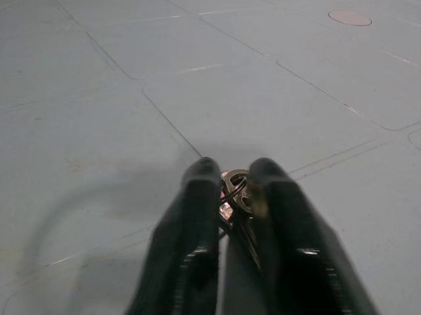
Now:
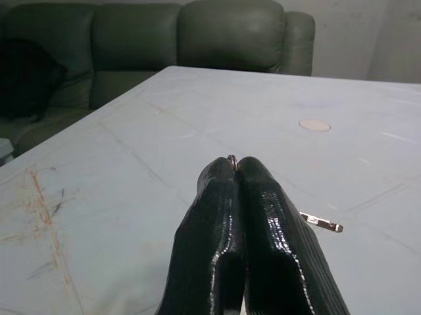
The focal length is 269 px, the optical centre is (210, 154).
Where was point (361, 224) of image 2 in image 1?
out of view
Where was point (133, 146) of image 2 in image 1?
[81, 33]
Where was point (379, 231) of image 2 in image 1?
out of view
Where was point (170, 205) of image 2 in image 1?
[117, 126]
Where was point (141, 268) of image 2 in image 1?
[36, 242]
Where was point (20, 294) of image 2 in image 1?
out of view
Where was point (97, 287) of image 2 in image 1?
out of view
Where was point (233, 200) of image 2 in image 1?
on the gripper
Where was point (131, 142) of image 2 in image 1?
[80, 28]
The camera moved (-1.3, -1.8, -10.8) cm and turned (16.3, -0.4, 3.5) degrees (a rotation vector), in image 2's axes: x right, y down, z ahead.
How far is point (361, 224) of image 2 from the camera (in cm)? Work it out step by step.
Match in image 1: out of view, so can't triangulate
Depth: about 24.3 cm
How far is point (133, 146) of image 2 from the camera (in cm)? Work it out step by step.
Match in image 1: (81, 33)
Lens distortion: small
Corrected for the turn = (81, 33) rotated by (-16.3, 0.4, -3.5) degrees = (89, 124)
Parallax in x = 89 - 133 = -44 px
Pixels from centre = 89 - 210 = -121 px
Depth = (focal length * move right - pixels from centre * move ahead) / parallax = (269 * (-1.3) - (-121) * (-10.8)) / (-44) = (-349.7 - 1306.8) / (-44) = -1656.5 / (-44) = 37.6 cm
